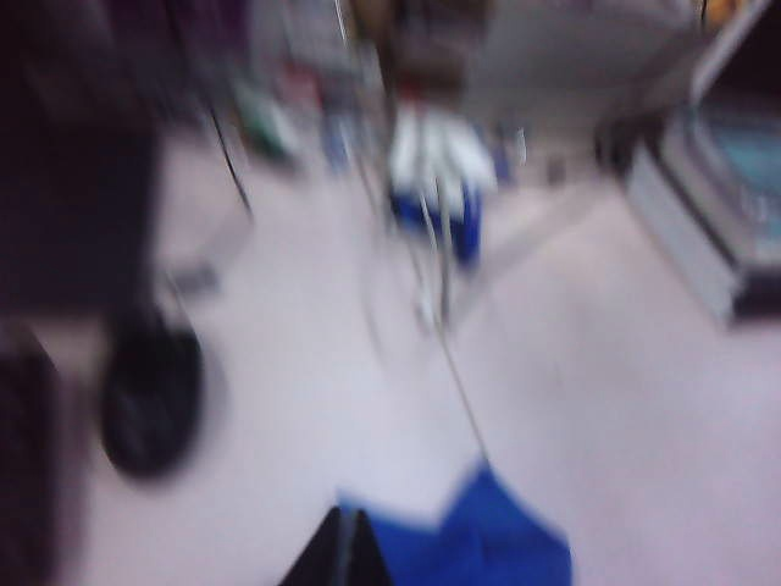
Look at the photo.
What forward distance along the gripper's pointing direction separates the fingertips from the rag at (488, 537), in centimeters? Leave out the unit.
17.9
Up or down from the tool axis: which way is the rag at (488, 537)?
down
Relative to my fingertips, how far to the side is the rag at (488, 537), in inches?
2.6 to the right
